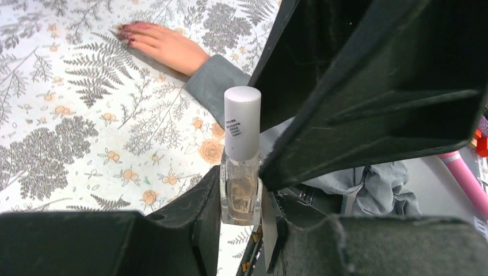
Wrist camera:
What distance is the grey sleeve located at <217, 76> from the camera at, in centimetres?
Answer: 40.6 centimetres
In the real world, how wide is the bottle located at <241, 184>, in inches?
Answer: 0.7 inches
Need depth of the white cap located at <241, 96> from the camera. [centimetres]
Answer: 10.0 centimetres
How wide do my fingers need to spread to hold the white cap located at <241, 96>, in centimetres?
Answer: 1.5 centimetres
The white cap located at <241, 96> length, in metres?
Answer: 0.033 metres
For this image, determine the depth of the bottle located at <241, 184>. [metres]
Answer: 0.115 metres
